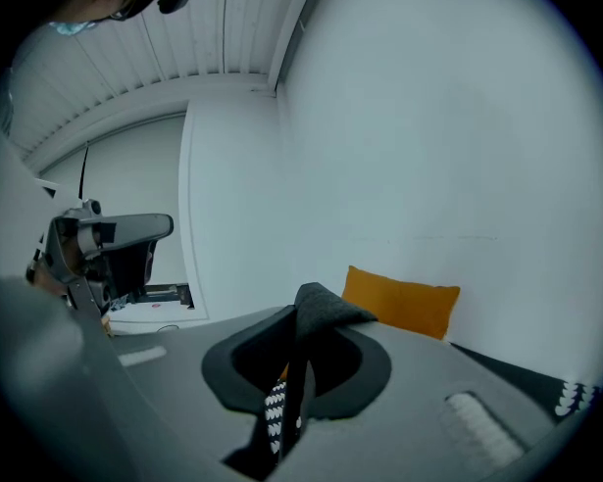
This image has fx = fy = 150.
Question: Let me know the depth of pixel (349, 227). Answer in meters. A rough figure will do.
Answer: 0.65 meters

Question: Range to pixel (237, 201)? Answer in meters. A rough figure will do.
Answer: 1.18 meters

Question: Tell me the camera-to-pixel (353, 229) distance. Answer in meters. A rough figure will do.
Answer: 0.62 meters

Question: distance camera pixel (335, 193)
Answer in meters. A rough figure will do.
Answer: 0.71 meters

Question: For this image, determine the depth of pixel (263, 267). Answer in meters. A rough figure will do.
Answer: 1.27 meters

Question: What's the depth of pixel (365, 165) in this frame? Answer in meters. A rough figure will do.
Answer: 0.50 meters

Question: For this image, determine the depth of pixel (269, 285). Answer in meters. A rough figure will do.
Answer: 1.29 meters

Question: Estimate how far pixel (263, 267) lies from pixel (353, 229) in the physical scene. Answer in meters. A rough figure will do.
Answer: 0.90 meters

